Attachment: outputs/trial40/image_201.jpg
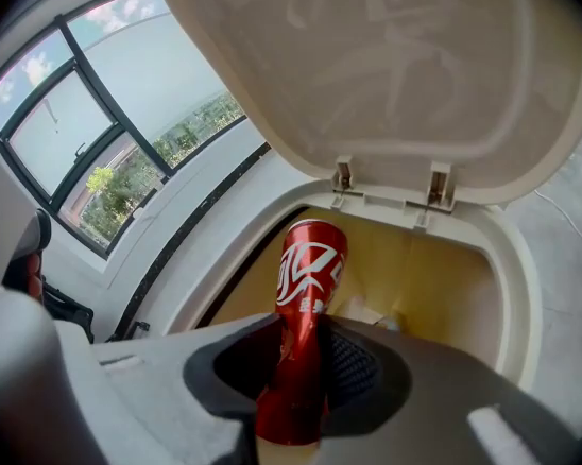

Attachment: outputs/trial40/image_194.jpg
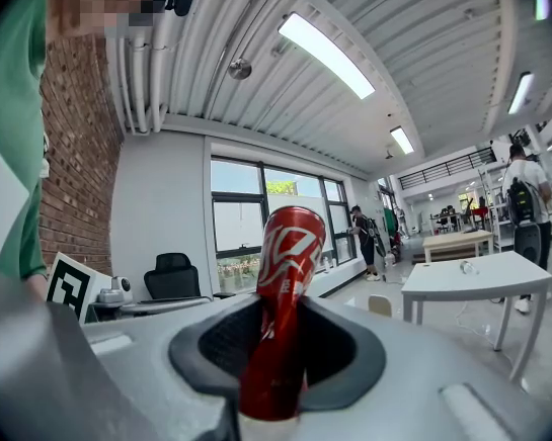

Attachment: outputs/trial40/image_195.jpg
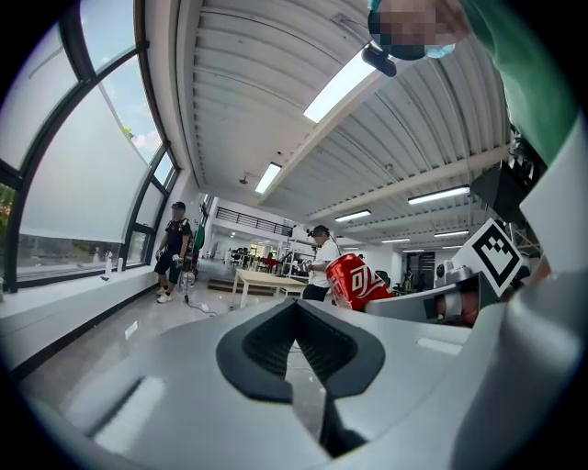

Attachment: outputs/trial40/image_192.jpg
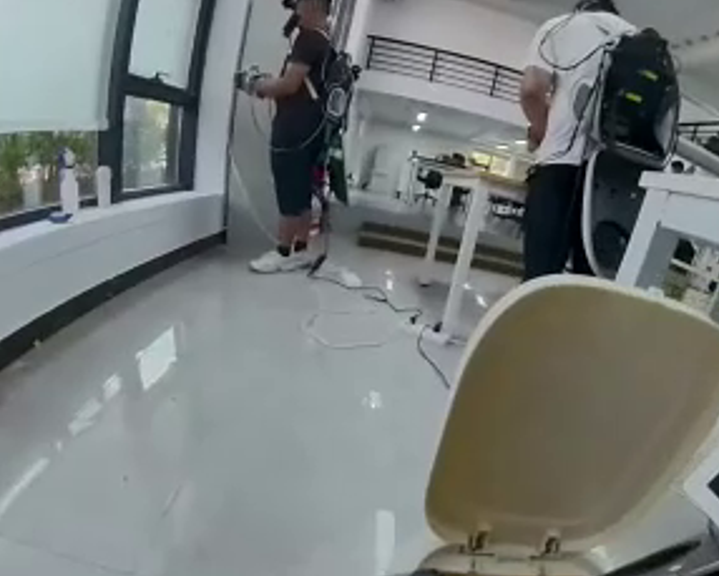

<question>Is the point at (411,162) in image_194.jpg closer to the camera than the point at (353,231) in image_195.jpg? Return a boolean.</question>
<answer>True</answer>
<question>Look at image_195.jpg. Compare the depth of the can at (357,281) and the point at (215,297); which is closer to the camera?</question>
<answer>can at (357,281)</answer>
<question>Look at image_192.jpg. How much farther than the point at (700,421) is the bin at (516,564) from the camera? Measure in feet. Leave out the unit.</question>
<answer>0.2</answer>
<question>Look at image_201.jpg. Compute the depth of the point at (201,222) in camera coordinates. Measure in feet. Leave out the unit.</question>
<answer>4.1</answer>
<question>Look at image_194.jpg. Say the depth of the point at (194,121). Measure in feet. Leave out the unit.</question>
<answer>5.6</answer>
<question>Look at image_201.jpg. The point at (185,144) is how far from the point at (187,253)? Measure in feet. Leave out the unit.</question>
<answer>3.5</answer>
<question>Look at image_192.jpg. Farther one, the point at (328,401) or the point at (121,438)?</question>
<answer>point at (328,401)</answer>
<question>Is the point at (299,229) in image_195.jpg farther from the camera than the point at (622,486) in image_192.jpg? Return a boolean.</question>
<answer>True</answer>
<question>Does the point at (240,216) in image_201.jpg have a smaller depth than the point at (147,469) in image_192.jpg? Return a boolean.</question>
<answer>False</answer>
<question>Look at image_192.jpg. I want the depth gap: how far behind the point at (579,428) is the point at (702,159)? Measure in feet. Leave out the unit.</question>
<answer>9.8</answer>
